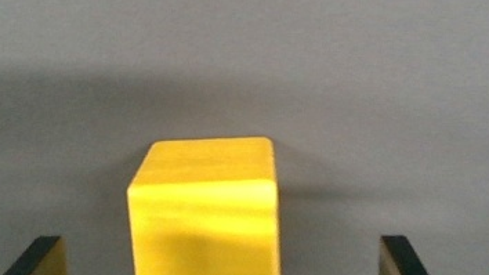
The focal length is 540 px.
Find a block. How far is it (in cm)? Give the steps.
Pixel: (202, 195)
Edges: (131, 230), (278, 224)
Apparent size = √((278 - 131)² + (230 - 224)²) = 147 px
Real size ≈ 4.8 cm
Depth = focal length × real size / apparent size = 540 × 4.8 / 147 = 17.6 cm
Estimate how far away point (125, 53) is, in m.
0.220
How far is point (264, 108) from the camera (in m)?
0.224
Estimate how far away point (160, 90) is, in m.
0.222
